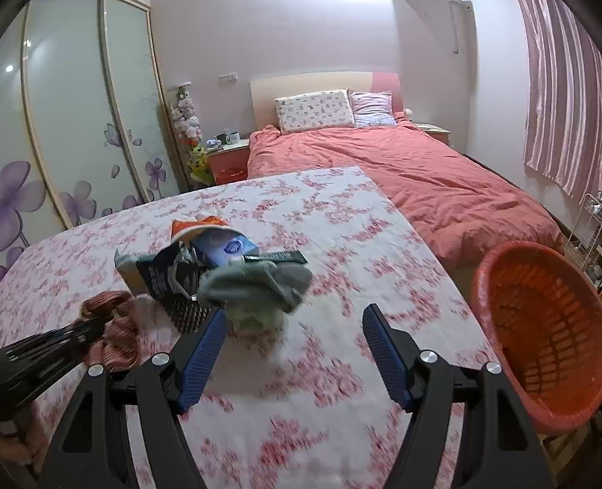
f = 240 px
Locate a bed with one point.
(415, 171)
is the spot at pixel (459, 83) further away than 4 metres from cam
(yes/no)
No.
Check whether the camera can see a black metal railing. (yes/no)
No.
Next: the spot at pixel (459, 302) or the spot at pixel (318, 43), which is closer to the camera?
The spot at pixel (459, 302).
